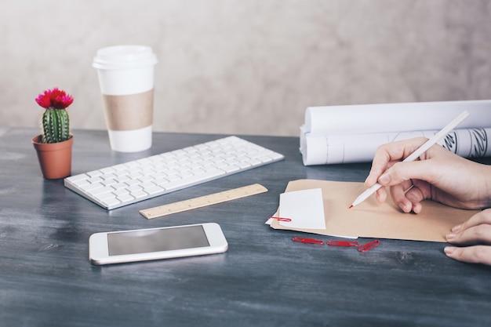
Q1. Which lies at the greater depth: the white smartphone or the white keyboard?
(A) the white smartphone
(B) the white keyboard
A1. B

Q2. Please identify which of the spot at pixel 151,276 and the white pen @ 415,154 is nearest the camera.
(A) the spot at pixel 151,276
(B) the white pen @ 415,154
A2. A

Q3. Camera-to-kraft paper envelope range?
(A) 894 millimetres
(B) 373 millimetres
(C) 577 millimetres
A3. A

